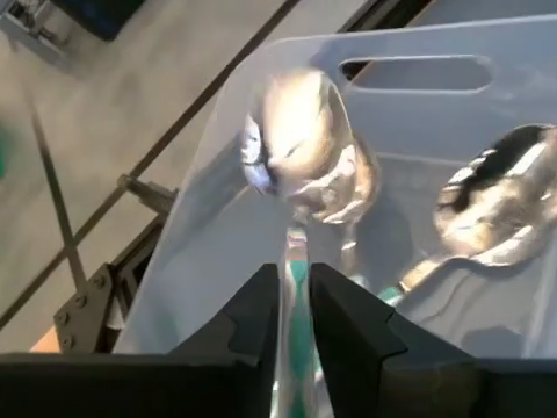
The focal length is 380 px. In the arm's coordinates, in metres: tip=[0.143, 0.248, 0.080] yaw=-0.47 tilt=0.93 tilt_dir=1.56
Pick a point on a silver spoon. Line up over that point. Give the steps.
Silver spoon: at (498, 189)
Spot straight below the gripper: (371, 320)
Gap right in the picture ≈ 0.062 m
Gap up in the picture ≈ 0.042 m
Picture right, in the arm's axes = (cos(yaw), sin(yaw)) = (cos(-0.47), sin(-0.47)) = (0.892, -0.453)
Picture up, in the arm's axes = (-sin(yaw), cos(yaw)) = (0.453, 0.892)
Move = gap right · picture right + gap up · picture up = 0.062 · (0.892, -0.453) + 0.042 · (0.453, 0.892) = (0.074, 0.009) m
New position = tip + move = (0.143, 0.248) + (0.074, 0.009) = (0.217, 0.257) m
Distance to move = √(0.074² + 0.009²) = 0.075 m
Lined up already (within 0.02 m)? 0.075 ≥ 0.02, so no
